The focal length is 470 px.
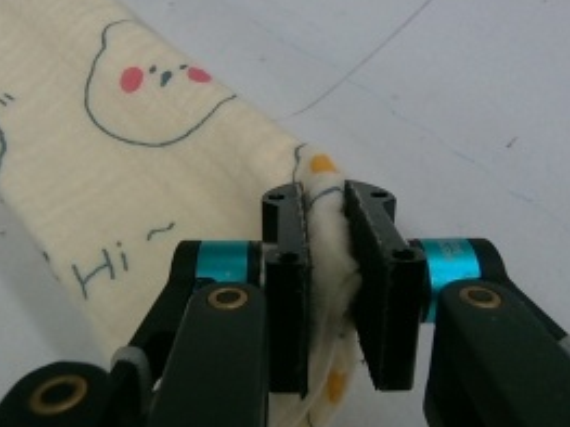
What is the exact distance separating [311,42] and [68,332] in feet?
0.41

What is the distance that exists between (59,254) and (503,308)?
10.7 cm

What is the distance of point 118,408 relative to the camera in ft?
0.18

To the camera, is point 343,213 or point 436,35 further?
point 436,35

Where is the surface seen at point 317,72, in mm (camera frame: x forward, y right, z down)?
(160, 11, -48)

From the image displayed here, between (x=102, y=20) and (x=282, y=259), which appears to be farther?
(x=102, y=20)

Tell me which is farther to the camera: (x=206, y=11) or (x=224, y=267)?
(x=206, y=11)

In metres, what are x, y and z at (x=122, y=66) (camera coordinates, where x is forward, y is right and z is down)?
(0.150, -0.053, -0.048)

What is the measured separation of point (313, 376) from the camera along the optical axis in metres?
0.09

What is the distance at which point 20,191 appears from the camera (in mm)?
137

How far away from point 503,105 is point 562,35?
0.109ft

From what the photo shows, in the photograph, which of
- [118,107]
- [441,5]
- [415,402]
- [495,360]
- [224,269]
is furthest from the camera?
[441,5]

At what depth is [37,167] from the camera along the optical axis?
5.43 inches

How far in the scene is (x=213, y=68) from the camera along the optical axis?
0.17 meters

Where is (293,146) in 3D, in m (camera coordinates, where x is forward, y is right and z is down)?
(0.122, 0.002, -0.017)

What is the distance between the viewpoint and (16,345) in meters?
0.14

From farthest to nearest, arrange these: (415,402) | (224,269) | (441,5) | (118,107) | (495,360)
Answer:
(441,5), (118,107), (415,402), (224,269), (495,360)

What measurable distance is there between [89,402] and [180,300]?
2.5 centimetres

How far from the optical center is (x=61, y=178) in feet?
0.44

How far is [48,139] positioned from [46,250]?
0.04m

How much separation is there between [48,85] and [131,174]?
0.06 m

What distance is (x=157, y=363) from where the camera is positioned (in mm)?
69

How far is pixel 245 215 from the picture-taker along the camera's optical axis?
11.5 centimetres
